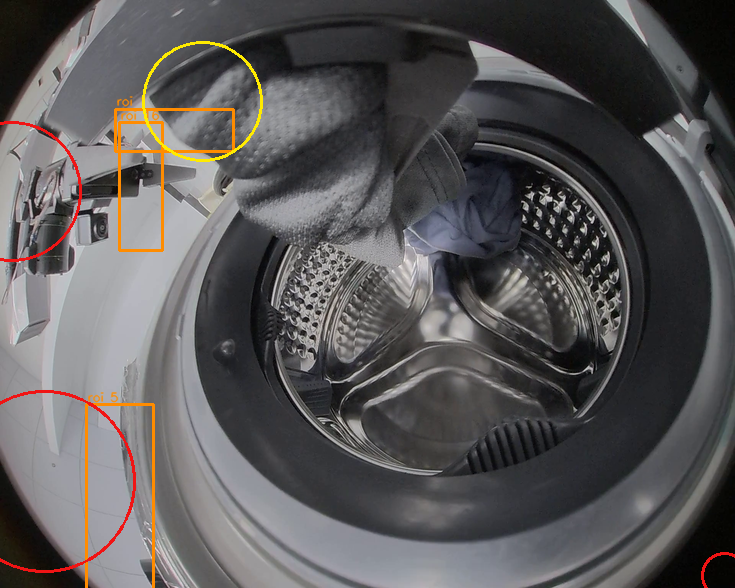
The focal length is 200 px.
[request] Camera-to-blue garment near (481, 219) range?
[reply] 0.233 m.
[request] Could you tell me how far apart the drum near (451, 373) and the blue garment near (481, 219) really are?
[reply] 0.224 m.
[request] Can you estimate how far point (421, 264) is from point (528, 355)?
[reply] 0.247 m.
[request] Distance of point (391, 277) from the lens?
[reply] 0.435 m.
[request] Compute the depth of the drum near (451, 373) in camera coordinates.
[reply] 0.274 m.
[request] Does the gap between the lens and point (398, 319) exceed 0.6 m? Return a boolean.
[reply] False
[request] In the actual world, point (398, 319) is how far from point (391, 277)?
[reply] 0.116 m.
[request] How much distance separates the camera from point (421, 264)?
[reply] 0.382 m.
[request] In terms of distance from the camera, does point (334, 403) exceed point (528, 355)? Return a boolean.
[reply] True
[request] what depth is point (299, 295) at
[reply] 0.370 m.
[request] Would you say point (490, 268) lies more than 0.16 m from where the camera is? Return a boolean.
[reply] True
